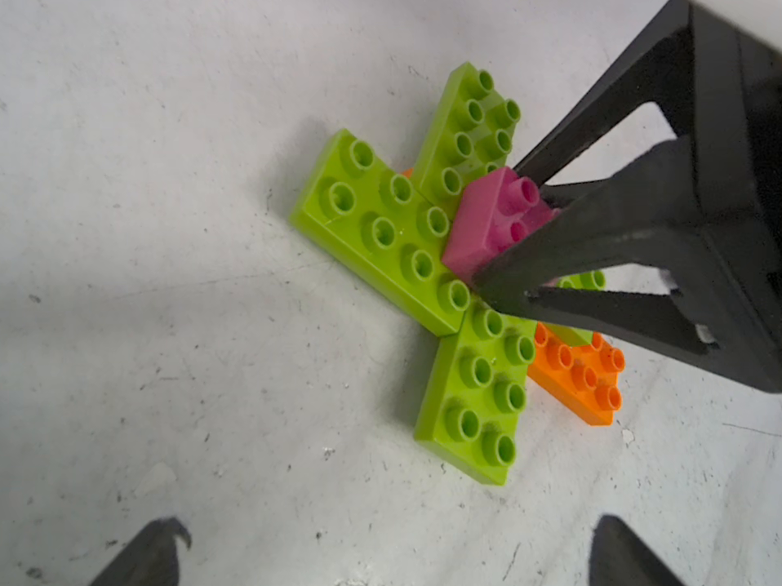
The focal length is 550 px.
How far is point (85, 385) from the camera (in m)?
0.124
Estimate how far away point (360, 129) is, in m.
0.193
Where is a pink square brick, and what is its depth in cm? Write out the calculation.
Location: (501, 214)
Edge pixels: (444, 252), (534, 182)
Apparent size = sqrt((534 - 444)**2 + (252 - 182)**2) = 114 px
Actual size ~ 3.6 cm
Depth = focal length * actual size / apparent size = 550 * 3.6 / 114 = 17.4 cm
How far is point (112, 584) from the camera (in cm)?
7.7
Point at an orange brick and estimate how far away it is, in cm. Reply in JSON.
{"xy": [572, 370], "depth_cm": 20.5}
